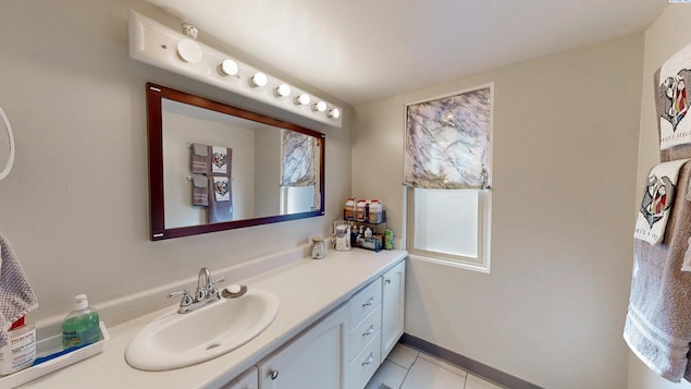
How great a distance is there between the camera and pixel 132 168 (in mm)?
929

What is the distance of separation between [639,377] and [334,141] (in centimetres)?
223

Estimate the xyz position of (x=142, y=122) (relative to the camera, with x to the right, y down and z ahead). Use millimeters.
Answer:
(-870, -308, 952)

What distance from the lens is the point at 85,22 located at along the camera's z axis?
2.68 ft

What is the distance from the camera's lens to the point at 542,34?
1.13m

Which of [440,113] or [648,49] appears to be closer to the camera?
[648,49]

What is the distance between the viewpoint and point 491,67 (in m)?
1.45

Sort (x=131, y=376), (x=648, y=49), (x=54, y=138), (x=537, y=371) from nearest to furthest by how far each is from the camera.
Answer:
1. (x=131, y=376)
2. (x=54, y=138)
3. (x=648, y=49)
4. (x=537, y=371)

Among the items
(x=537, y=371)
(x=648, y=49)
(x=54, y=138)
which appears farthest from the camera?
(x=537, y=371)

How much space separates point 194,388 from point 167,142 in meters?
0.95

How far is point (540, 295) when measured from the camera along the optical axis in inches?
53.6

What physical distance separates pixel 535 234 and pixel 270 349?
1569 mm

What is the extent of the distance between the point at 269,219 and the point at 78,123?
91cm

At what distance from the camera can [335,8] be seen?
972 mm

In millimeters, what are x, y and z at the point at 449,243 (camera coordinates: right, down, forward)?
(833, 388, 1780)

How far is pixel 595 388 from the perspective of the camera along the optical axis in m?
1.24

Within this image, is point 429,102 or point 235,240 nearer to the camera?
point 235,240

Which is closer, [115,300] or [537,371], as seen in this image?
[115,300]

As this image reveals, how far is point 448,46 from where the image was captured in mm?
1235

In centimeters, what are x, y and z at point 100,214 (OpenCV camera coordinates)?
(-94, 7, 86)

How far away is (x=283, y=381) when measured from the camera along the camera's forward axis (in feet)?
2.86

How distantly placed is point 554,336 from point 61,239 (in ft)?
7.92

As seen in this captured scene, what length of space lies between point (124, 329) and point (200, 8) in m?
1.37
